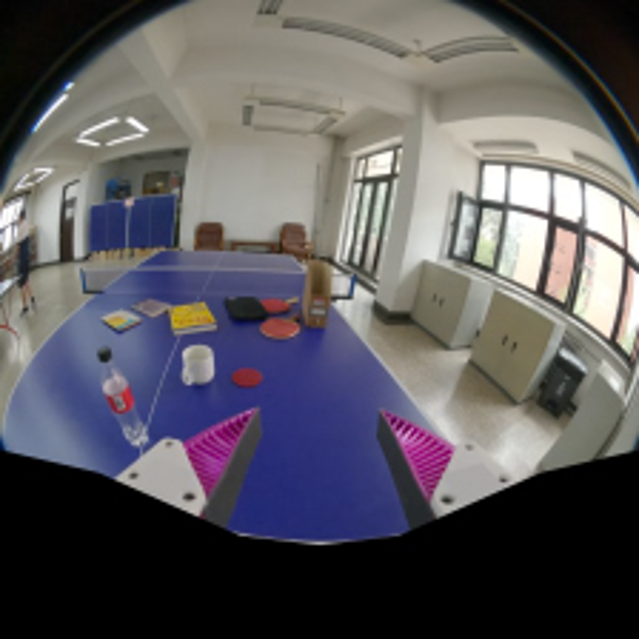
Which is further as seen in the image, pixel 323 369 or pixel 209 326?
pixel 209 326

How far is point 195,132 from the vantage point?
364.4 cm

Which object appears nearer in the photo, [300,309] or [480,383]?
[300,309]

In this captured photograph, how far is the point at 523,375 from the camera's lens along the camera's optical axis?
70.27 inches

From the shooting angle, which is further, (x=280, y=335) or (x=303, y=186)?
(x=303, y=186)

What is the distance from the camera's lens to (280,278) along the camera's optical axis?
1778 mm

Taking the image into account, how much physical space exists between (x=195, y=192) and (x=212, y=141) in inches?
61.15

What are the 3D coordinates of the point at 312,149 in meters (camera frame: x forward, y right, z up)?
(5.655, -0.204, 4.593)

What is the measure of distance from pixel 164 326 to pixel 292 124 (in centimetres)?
606.6

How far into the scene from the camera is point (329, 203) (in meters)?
6.478

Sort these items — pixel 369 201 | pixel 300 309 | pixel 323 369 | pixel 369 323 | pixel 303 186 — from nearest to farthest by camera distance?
1. pixel 323 369
2. pixel 300 309
3. pixel 369 323
4. pixel 369 201
5. pixel 303 186

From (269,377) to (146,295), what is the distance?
38.29 inches

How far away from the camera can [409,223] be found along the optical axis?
9.797 feet

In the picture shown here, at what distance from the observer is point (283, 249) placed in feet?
19.797

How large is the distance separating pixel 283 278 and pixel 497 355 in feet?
7.566

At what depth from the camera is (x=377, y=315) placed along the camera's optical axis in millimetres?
3637

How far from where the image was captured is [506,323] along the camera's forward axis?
6.755 ft

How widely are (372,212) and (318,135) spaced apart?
3.005m

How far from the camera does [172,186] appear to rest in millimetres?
5008

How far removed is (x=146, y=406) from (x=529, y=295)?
12.766 feet

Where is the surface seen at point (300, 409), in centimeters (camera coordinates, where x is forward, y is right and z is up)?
(62.5, -5.0, -23.8)

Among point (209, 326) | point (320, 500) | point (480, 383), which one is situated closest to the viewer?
point (320, 500)

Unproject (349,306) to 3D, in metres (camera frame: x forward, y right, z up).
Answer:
(3.790, 0.451, 0.184)
